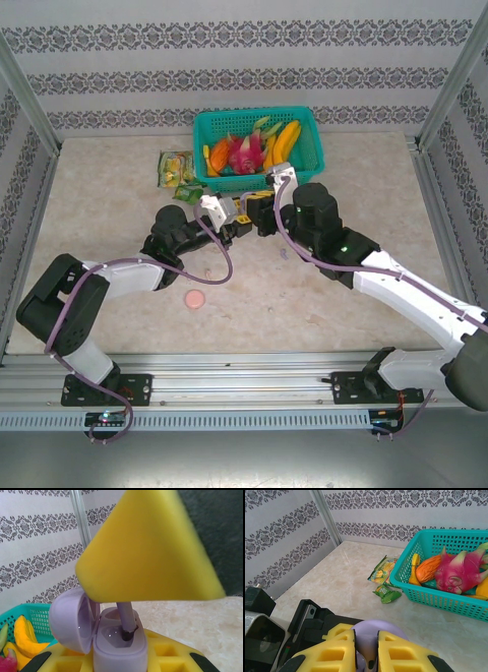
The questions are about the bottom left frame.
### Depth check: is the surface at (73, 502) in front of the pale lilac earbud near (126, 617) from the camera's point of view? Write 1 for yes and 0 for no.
0

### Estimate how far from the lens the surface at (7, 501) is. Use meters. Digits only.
0.450

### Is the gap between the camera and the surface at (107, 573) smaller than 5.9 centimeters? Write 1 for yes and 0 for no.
1

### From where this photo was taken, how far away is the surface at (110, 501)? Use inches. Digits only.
25.0

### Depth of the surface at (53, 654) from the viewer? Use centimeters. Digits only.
6.2

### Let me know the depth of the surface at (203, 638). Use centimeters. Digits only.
37.1

